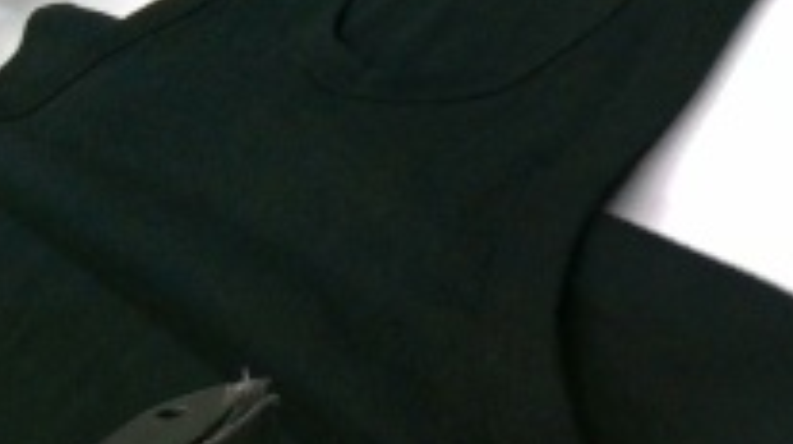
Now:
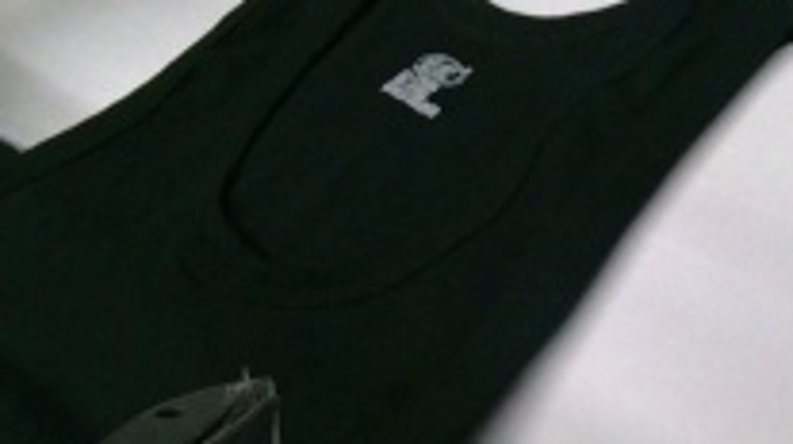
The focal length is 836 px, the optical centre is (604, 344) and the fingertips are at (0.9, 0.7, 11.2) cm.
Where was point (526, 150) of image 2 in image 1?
out of view
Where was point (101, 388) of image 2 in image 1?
[242, 187]
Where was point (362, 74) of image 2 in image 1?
out of view
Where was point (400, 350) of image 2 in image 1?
[538, 125]
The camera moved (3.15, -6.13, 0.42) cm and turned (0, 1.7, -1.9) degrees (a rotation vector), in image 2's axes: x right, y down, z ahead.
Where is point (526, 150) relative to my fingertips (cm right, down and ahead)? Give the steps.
Match in image 1: out of view, so can't triangulate
Estimated depth ≈ 24.7 cm
Right of the camera = (x − centre x) × depth ÷ focal length = (526 − 604) × 24.7 ÷ 836 = -2.3 cm
Down from the camera = (y − centre y) × depth ÷ focal length = (150 − 344) × 24.7 ÷ 836 = -5.7 cm
From the fingertips = (right, down, depth) − fingertips = (-2.3, -5.7, 24.7) − (0.9, 0.7, 11.2) = (-3.2, -6.4, 13.5) cm
Is that point where the fingertips would close? no
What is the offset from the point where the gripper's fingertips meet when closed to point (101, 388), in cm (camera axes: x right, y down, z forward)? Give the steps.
Match in image 1: (242, 187)
Lens distortion: small
Without the rotation = (242, 187) rotated by (0, -1.7, 1.9) degrees = (218, 172)
Disparity in y = 172 − 388 = -216 px
Pixels from centre = 172 − 344 = -172 px
Depth = (focal length × move down − pixels from centre × move ahead) ÷ disparity = (836 × (-6.13) − (-172) × 0.42) ÷ (-216) = (-5124.68 − (-72.24)) ÷ (-216) = -5052.44 ÷ (-216) = 23.4 cm
Right of the camera = (x − centre x) × depth ÷ focal length = (101 − 604) × 23.4 ÷ 836 = -14.1 cm
Down from the camera = (y − centre y) × depth ÷ focal length = (388 − 344) × 23.4 ÷ 836 = 1.2 cm
From the fingertips = (right, down, depth) − fingertips = (-14.1, 1.2, 23.4) − (0.9, 0.7, 11.2) = (-15.0, 0.5, 12.2) cm
Is that point where the fingertips would close? no
